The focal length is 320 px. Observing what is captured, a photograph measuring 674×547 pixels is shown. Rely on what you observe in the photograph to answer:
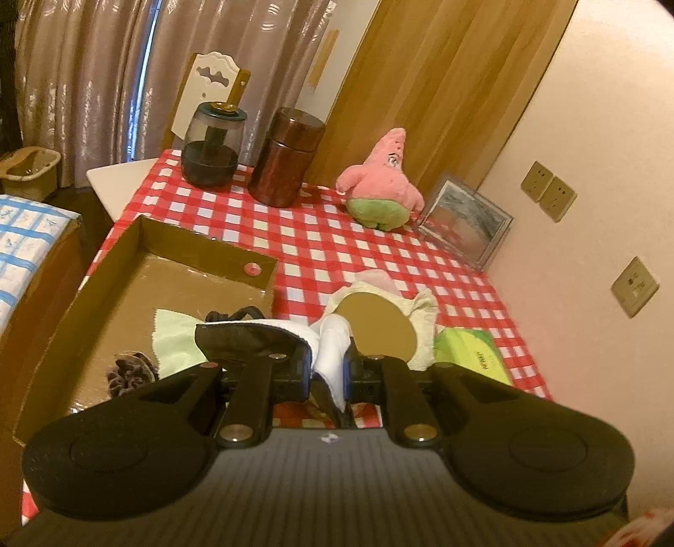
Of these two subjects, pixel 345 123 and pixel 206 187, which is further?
pixel 345 123

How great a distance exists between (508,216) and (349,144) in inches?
17.47

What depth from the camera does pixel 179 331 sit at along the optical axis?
1.091ft

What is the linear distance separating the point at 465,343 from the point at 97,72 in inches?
73.20

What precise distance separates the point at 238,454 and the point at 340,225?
25.40 inches

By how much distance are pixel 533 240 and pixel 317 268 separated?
536mm

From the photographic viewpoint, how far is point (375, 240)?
68.8cm

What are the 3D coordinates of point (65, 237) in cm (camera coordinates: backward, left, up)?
(-69.3, 78.7, 8.4)

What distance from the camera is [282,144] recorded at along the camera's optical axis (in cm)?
56.9

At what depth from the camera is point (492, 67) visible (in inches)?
24.02

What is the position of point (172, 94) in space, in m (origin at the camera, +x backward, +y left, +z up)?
(-1.250, 0.774, 0.851)

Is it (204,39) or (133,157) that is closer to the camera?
(204,39)

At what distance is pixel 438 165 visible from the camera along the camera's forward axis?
80.2 centimetres

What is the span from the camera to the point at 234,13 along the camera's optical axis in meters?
1.04

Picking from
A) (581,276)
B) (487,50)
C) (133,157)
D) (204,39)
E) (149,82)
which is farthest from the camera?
(133,157)

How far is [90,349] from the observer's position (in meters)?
0.27

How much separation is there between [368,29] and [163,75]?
1164 mm

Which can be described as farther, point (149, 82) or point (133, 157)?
point (133, 157)

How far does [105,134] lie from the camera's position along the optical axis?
1265mm

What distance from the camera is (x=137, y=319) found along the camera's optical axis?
33.1 cm

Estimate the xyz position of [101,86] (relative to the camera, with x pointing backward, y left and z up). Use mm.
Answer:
(-1089, 1163, 922)

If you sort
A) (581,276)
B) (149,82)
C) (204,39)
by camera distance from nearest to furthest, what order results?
(581,276) → (204,39) → (149,82)

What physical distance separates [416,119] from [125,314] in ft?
2.42
